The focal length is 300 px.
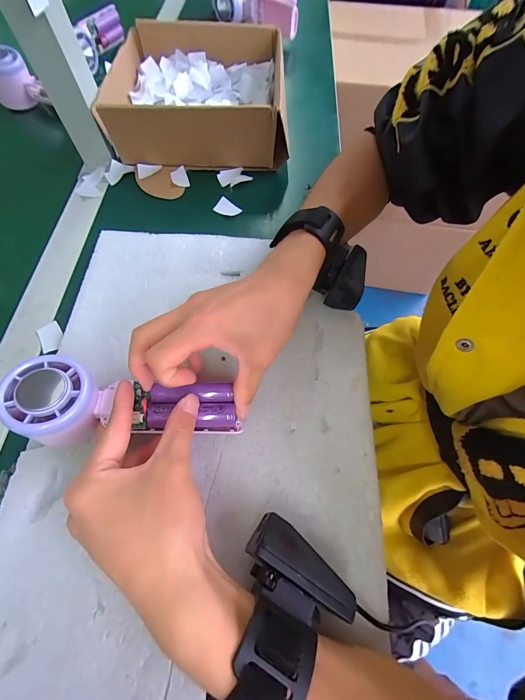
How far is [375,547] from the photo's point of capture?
8.80 inches

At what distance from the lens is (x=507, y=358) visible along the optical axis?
0.19 m

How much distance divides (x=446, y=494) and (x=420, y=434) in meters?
0.07

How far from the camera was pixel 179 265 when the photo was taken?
319 millimetres

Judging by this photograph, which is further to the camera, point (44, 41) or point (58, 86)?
point (58, 86)

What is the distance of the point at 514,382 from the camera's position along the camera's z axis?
0.632ft

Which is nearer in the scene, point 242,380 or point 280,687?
point 280,687

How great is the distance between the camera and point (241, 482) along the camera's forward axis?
9.45 inches

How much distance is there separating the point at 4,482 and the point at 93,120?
384mm

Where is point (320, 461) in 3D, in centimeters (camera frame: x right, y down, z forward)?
(4.6, 8.8, 24.2)

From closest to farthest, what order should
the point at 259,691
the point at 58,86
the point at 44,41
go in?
the point at 259,691 < the point at 44,41 < the point at 58,86

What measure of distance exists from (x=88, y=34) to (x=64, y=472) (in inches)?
24.98

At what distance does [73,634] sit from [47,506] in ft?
0.27

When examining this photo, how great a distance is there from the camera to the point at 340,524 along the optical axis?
0.743 feet

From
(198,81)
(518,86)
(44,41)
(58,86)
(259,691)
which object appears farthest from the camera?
(198,81)

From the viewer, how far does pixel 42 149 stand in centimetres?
49.3

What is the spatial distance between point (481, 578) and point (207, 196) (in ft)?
1.71

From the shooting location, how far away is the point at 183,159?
377 mm

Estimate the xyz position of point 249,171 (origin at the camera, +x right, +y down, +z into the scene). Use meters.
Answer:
(-0.017, -0.231, 0.388)

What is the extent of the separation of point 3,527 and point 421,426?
0.40m

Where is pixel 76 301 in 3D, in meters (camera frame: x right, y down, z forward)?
(-0.185, -0.049, 0.301)

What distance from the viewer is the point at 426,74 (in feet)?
0.78

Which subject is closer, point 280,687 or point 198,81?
point 280,687
